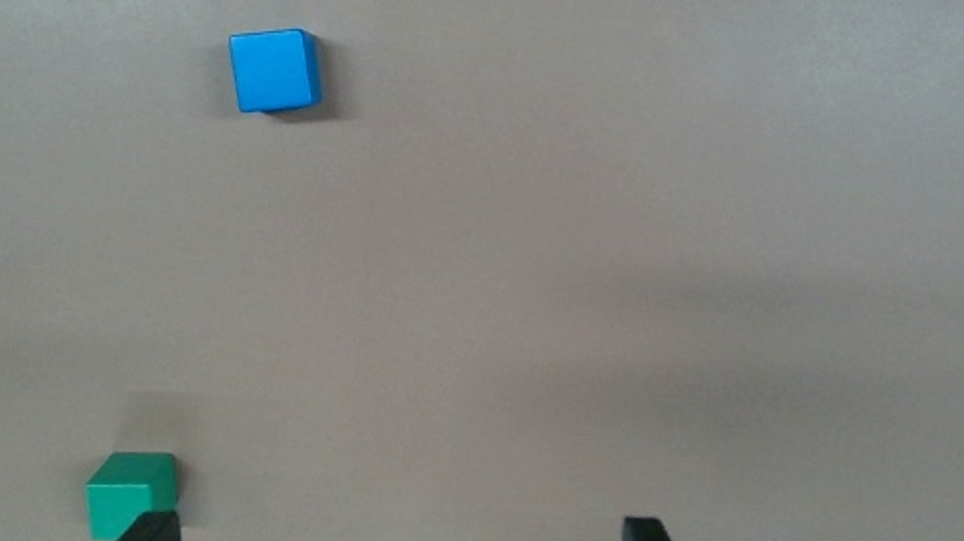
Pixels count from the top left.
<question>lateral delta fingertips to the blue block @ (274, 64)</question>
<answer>left: 10.5 centimeters</answer>
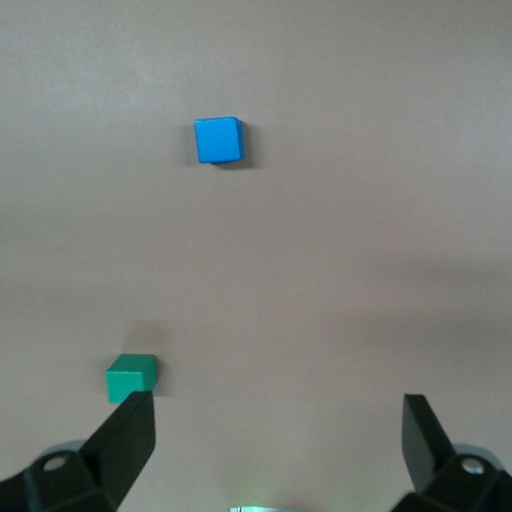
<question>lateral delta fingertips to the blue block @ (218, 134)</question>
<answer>left: 9.2 centimeters</answer>
